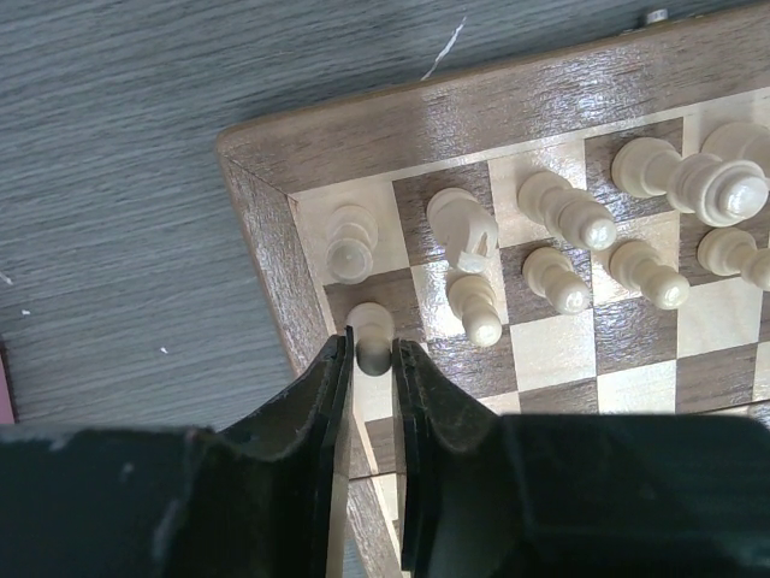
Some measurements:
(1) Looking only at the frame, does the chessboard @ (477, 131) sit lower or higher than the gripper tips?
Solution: higher
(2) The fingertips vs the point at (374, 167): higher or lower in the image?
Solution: lower
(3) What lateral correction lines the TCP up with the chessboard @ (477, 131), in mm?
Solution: right by 31 mm
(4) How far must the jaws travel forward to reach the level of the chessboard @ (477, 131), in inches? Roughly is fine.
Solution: 2 in
